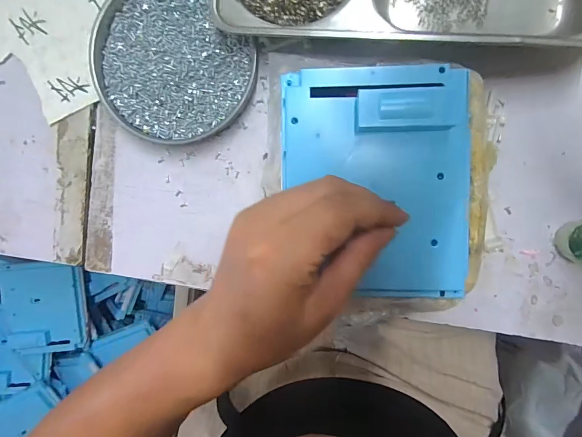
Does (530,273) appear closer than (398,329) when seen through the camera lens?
Yes

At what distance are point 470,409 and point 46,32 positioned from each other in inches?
21.22

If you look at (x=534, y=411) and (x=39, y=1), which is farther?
(x=534, y=411)

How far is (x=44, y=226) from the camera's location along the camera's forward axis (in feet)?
1.067

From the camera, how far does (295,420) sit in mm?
338

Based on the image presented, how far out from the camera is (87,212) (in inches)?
12.66

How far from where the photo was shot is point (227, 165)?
0.302 metres

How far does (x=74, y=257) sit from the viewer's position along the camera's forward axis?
0.323m

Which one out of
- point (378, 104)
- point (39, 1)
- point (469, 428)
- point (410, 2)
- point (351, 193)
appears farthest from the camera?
point (469, 428)

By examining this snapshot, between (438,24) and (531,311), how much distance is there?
0.246m

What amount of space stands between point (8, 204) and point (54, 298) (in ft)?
1.172

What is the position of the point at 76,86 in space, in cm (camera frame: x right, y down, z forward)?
(-19.3, -11.9, 30.6)

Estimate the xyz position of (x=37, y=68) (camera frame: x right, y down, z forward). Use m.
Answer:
(-0.228, -0.135, 0.306)

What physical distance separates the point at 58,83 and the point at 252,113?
0.179 m

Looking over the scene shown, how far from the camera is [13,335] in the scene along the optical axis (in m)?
0.609

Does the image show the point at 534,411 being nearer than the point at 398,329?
No

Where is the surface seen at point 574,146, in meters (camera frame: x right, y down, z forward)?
(0.224, -0.057, 0.262)

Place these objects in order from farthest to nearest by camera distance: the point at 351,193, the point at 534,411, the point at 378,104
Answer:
1. the point at 534,411
2. the point at 378,104
3. the point at 351,193

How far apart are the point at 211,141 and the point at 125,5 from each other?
0.426 ft

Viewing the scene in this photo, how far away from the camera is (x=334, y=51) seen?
0.284 meters

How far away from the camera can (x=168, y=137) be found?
0.292m

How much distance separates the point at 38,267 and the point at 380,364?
0.596 m

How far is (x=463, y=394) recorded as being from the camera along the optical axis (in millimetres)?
346
